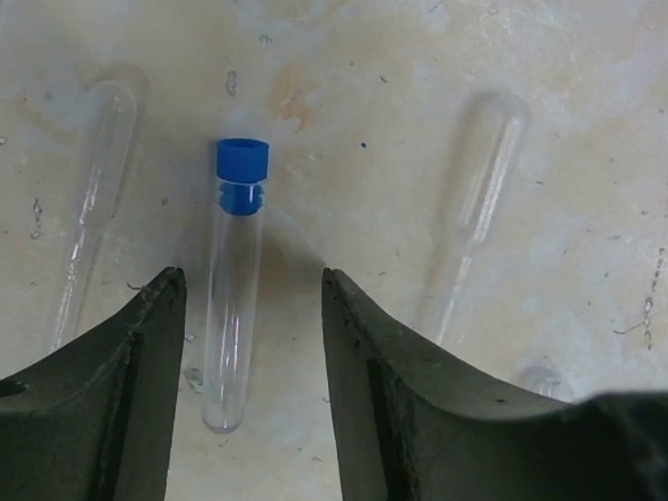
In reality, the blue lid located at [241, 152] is 0.5in wide.
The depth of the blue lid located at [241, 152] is 5.3in.
